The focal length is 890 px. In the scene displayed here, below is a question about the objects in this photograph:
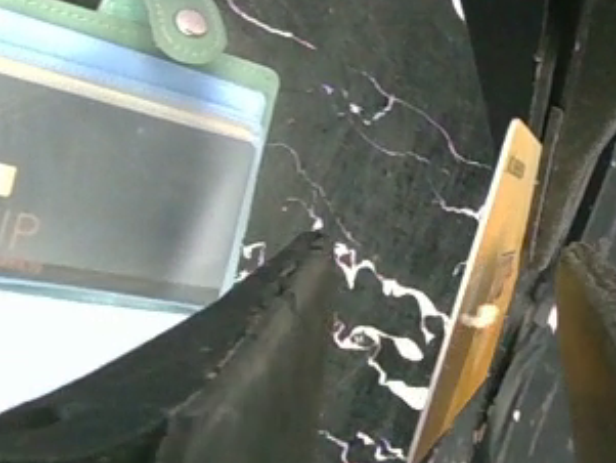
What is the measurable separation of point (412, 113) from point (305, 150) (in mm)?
49

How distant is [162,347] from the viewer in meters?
0.098

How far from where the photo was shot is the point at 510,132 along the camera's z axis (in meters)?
0.158

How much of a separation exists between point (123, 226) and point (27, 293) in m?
0.032

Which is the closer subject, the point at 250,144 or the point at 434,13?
the point at 250,144

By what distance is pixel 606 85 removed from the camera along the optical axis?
0.496 ft

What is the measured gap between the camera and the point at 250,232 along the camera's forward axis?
311 mm

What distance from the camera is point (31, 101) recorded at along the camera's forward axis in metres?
0.258

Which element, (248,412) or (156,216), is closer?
(248,412)

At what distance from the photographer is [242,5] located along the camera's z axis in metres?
0.300

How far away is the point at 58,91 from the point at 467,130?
0.164 m

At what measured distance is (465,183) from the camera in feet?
1.174

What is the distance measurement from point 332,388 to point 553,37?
0.679 feet

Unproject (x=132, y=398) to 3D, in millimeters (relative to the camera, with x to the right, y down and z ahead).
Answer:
(-15, 15, 84)

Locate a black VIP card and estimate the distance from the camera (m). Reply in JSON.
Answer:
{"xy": [84, 189], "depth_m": 0.268}

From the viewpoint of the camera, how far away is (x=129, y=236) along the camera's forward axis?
277mm

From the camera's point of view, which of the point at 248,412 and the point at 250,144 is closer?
the point at 248,412

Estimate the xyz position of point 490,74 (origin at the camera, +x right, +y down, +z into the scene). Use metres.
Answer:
(0.035, -0.030, 0.164)
